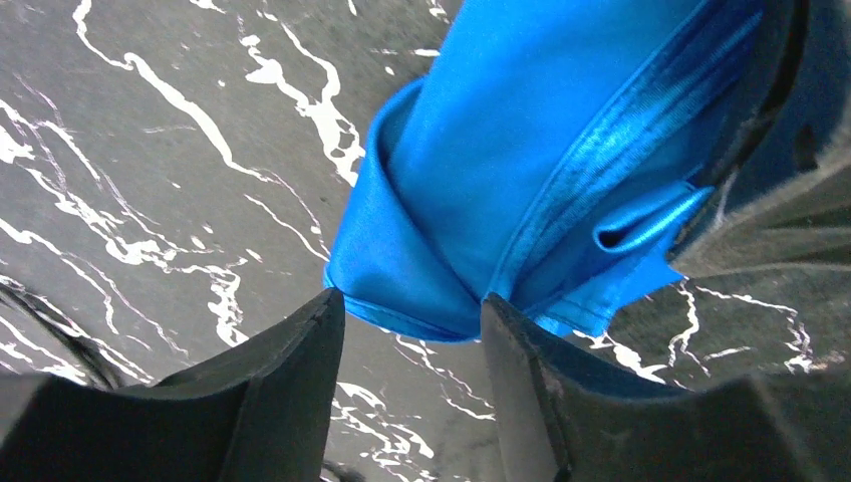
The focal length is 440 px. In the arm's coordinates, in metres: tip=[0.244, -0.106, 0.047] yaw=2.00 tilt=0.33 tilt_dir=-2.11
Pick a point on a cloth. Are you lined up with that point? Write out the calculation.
Cloth: at (524, 200)
Spot straight below the gripper: (415, 279)
Gap right in the image ≈ 0.034 m
Gap up in the image ≈ 0.028 m
Image right, in the arm's axes = (cos(yaw), sin(yaw)) = (cos(2.00), sin(2.00)) = (-0.416, 0.909)
Image up, in the arm's axes = (-sin(yaw), cos(yaw)) = (-0.909, -0.416)
Move = gap right · image right + gap up · image up = 0.034 · (-0.416, 0.909) + 0.028 · (-0.909, -0.416) = (-0.040, 0.019) m
Target = tip + move = (0.244, -0.106) + (-0.040, 0.019) = (0.204, -0.087) m
Length of the move = √((-0.040)² + 0.019²) = 0.044 m
Lined up (within 0.02 m)? 0.044 ≥ 0.02, so no
